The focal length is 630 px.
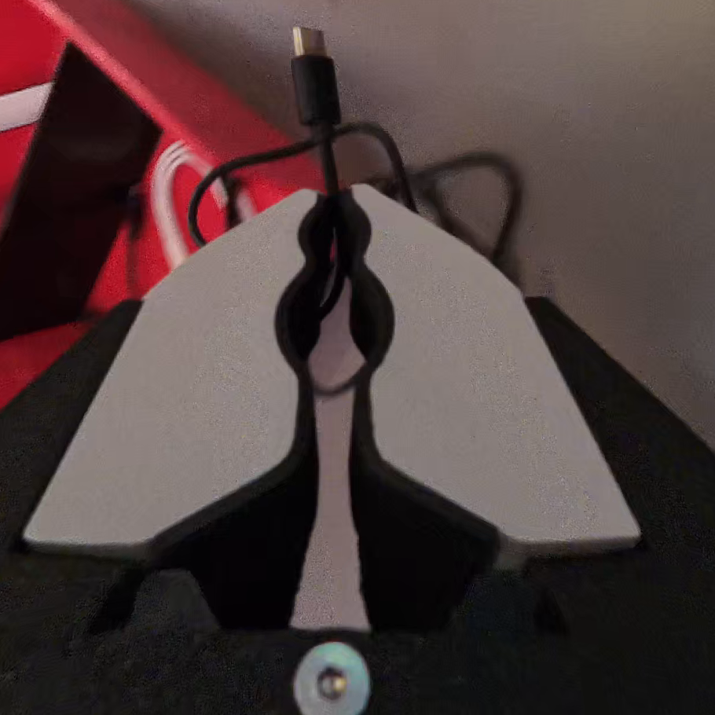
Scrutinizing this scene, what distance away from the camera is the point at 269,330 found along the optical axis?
8.9 cm

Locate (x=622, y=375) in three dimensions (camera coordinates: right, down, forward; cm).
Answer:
(3.4, 0.2, 8.4)

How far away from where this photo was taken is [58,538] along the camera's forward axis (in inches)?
2.63

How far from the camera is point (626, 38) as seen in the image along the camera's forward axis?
20.7cm

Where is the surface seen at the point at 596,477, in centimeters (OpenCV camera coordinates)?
(2.6, 1.2, 7.3)

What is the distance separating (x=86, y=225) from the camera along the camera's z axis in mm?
350

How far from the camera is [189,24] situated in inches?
12.76

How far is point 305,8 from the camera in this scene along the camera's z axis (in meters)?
0.280

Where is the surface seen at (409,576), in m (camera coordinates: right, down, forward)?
(0.006, 0.024, 0.078)

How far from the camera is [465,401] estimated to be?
8.1 cm

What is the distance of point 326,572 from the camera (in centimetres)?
32.3

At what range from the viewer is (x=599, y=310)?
0.231 m
